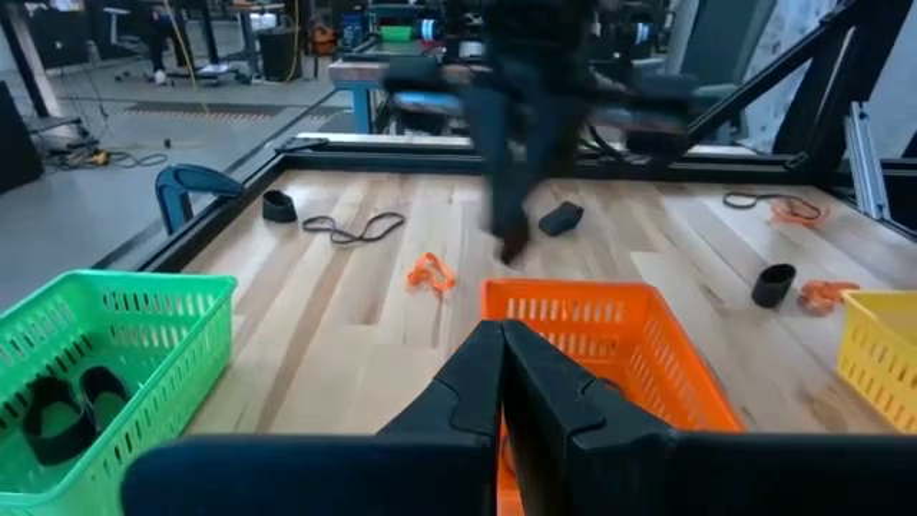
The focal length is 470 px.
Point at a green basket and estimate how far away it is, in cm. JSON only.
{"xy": [141, 324], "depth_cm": 30.1}
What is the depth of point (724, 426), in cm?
20.5
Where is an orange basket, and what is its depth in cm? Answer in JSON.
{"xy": [606, 321], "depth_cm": 30.3}
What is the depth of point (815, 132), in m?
0.600
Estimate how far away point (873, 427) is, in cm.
27.3
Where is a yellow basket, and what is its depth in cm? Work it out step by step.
Location: (877, 359)
Edge pixels: (876, 291), (876, 409)
Span in the image = 409 − 291 = 118 px
Real span ≈ 7.3 cm
Distance = focal length × real span / span in the image = 470 × 7.3 / 118 = 29.1 cm
